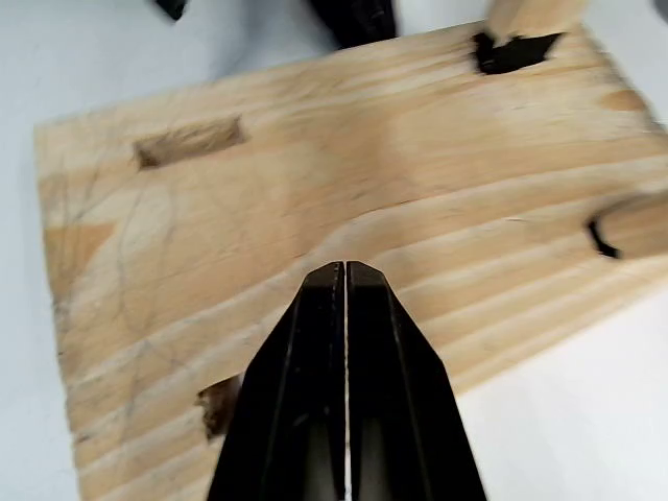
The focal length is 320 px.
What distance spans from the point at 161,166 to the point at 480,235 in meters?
0.131

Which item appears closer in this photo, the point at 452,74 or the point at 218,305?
the point at 218,305

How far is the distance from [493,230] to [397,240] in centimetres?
4.1

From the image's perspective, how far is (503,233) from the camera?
131 millimetres

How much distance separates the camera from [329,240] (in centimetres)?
12.2

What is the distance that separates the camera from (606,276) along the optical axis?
0.131 metres

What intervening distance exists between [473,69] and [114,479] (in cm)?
21.5

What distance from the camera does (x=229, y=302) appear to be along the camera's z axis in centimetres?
11.2

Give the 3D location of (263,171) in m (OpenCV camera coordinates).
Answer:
(-0.032, -0.037, 0.129)

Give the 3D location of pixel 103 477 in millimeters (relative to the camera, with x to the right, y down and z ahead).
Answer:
(-71, 65, 94)

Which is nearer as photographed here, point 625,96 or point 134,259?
point 134,259

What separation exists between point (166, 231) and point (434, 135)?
0.390ft

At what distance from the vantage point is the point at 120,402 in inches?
3.96

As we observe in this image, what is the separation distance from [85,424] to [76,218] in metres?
0.071

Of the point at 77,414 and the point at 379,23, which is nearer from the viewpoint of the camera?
the point at 77,414

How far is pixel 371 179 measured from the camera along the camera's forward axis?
0.133 meters

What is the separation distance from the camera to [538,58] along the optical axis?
0.157m

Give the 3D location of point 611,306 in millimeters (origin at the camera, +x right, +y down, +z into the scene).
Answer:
(110, 18, 129)

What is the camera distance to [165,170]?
12.5cm

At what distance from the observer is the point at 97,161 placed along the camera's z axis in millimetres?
124
